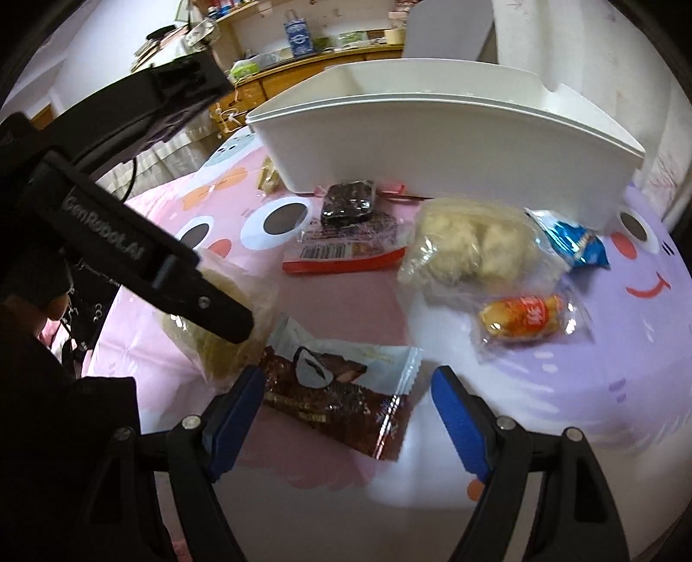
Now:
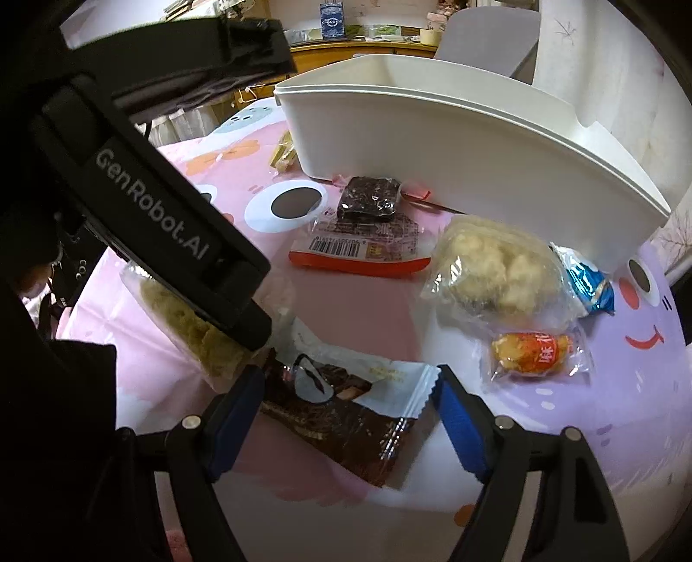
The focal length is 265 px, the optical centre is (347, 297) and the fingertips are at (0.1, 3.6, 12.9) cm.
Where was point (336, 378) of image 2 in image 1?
[334, 364]
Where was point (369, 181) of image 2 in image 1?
[346, 186]
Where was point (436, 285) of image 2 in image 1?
[411, 267]
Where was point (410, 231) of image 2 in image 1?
[390, 225]
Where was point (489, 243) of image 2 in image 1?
[458, 219]
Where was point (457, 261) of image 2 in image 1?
[426, 241]
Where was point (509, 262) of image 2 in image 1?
[483, 233]
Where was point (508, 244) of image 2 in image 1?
[478, 217]
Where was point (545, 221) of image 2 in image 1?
[521, 190]
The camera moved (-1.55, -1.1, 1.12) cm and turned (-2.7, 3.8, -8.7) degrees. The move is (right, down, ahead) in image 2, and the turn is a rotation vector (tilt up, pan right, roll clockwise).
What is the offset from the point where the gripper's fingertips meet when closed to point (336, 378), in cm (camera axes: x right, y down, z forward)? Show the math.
Match in image 1: (334, 364)
Lens distortion: small
Corrected for the turn = (334, 364) rotated by (2.7, -3.8, 8.7) degrees = (308, 347)
Disparity in y = 347 - 378 = -31 px
Pixels from centre = 347 - 297 = 50 px
Depth = (focal length * move down - pixels from centre * move ahead) / disparity = (265 * (-1.1) - 50 * 1.12) / (-31) = (-291.5 - 56) / (-31) = -347.5 / (-31) = 11.2 cm
Right of the camera = (x - centre x) * depth / focal length = (336 - 347) * 11.2 / 265 = -0.5 cm
Down from the camera = (y - centre y) * depth / focal length = (378 - 297) * 11.2 / 265 = 3.4 cm
Offset = (right, down, depth) - fingertips = (-0.5, 3.4, 11.2) - (0.1, 3.6, 12.9) = (-0.6, -0.2, -1.7) cm
Would closing now pinch that exact spot? yes
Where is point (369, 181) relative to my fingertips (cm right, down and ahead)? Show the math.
Match in image 1: (346, 186)
Lens distortion: small
Corrected for the turn = (346, 186) rotated by (2.7, -3.8, 8.7) degrees = (346, 171)
Disparity in x = 346 - 369 = -23 px
Pixels from centre = 346 - 347 = -1 px
Depth = (focal length * move right - pixels from centre * move ahead) / disparity = (265 * (-1.55) - (-1) * 1.12) / (-23) = (-410.75 - (-1.12)) / (-23) = -409.63 / (-23) = 17.8 cm
Right of the camera: about 1.6 cm
Down from the camera: about -8.4 cm
Offset = (right, down, depth) - fingertips = (1.6, -8.4, 17.8) - (0.1, 3.6, 12.9) = (1.5, -12.0, 4.9) cm
Would closing now pinch that exact spot? no
